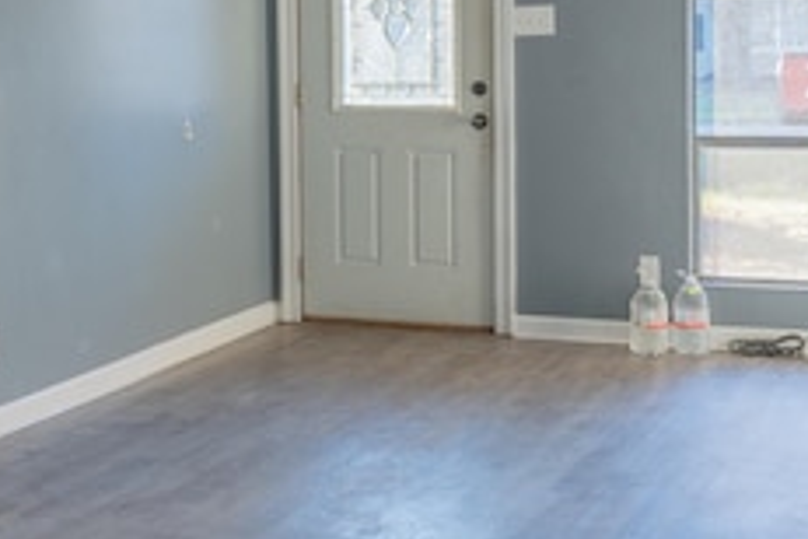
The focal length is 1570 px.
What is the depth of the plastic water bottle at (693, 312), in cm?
641.8
